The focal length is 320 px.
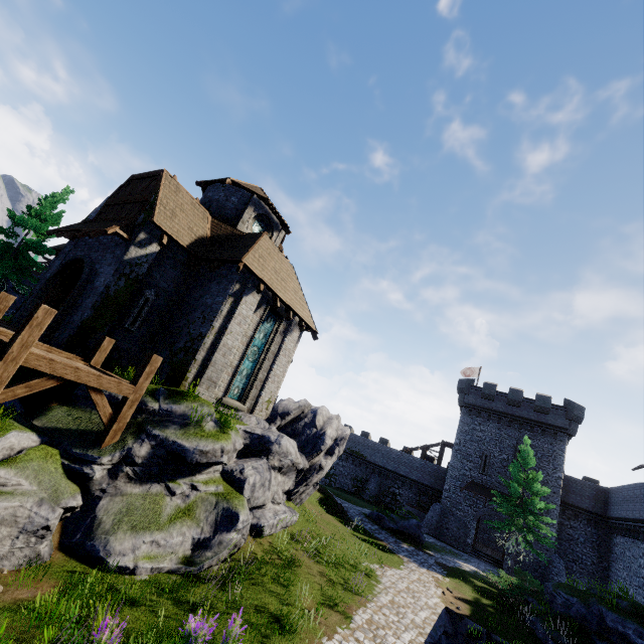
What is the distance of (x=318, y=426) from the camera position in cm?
1802

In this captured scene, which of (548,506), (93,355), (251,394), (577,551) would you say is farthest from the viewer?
(577,551)

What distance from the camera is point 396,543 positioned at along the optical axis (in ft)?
73.2

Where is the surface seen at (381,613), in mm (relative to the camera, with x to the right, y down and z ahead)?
(2103, 10234, 11312)

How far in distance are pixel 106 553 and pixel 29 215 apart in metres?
23.9

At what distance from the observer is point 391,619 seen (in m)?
11.2

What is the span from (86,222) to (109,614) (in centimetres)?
1624

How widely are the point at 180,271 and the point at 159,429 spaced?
781 cm

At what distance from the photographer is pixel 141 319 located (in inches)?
539

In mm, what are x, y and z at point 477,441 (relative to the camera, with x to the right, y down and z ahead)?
(17019, 13054, 35250)

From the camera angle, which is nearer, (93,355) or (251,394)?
(93,355)

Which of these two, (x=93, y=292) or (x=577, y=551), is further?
(x=577, y=551)

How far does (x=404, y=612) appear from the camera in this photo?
12.1 meters

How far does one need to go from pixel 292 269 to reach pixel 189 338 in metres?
7.80

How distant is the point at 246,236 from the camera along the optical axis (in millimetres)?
17078

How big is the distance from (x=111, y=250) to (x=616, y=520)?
42012 millimetres

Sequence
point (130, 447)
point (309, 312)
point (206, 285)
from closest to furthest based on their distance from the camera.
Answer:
point (130, 447), point (206, 285), point (309, 312)

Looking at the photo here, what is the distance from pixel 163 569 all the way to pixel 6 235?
24.4 metres

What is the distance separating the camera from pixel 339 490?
3962 centimetres

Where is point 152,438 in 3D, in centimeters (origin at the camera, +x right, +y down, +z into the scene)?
(-499, 342, 948)

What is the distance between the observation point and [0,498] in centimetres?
668

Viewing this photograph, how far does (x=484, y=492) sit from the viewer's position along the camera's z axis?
3259cm

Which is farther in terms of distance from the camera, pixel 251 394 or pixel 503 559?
pixel 503 559
